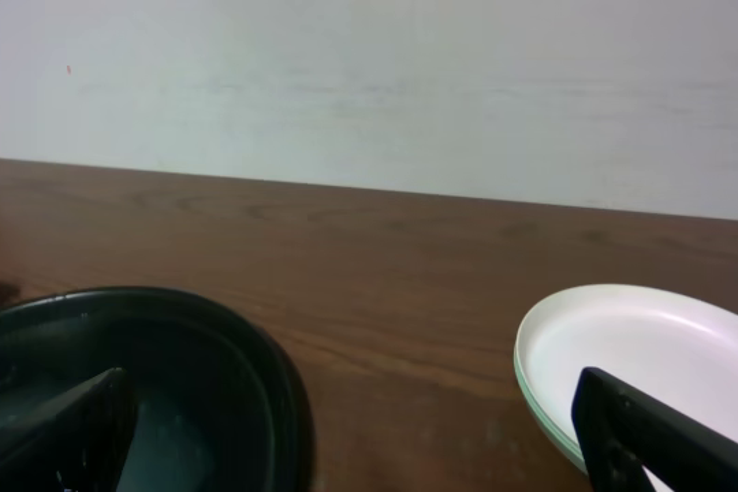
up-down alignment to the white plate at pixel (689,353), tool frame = Down by 13 centimetres.
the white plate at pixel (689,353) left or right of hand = Right.
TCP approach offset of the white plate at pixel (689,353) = 18 centimetres.
